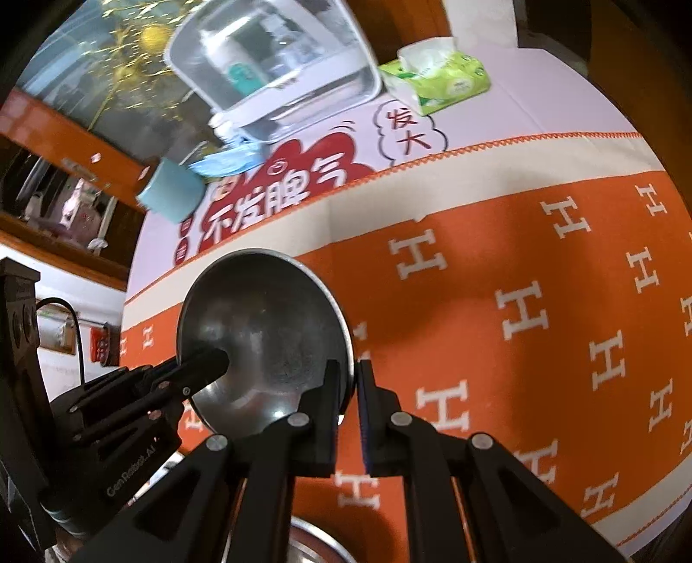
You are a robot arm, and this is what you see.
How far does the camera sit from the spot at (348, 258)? The spot at (348, 258) sits about 28 centimeters away.
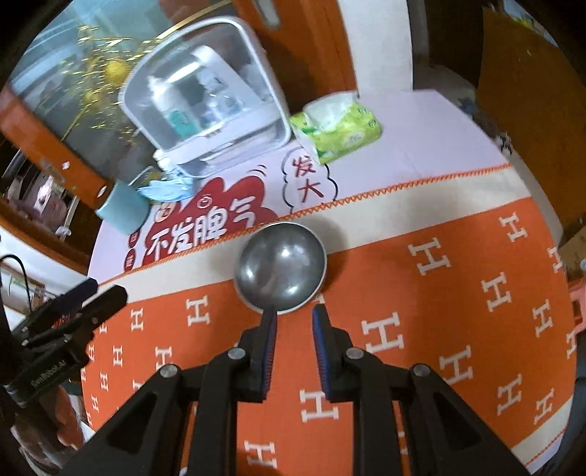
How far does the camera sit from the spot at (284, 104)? The spot at (284, 104) sits about 34 centimeters away.
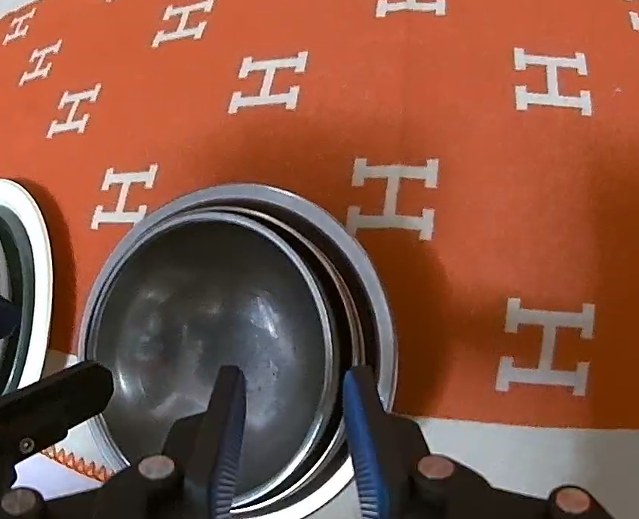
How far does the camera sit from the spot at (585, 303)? The spot at (585, 303) sits about 19 centimeters away.
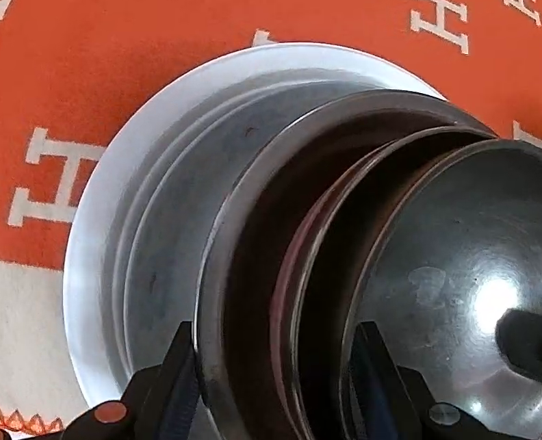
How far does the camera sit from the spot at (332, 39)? The spot at (332, 39) sits about 21 centimeters away.
